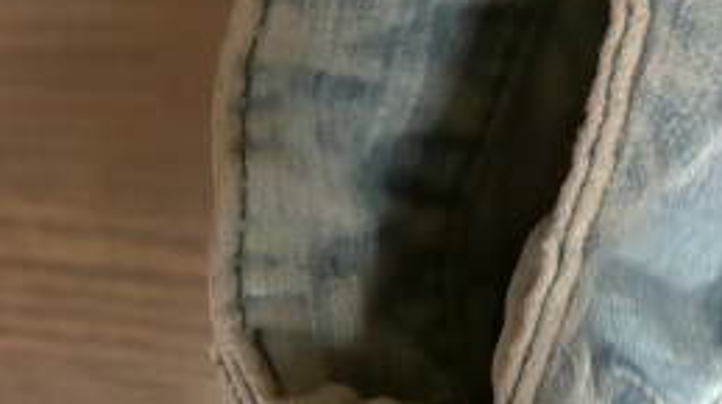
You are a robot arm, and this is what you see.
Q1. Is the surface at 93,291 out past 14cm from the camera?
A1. Yes

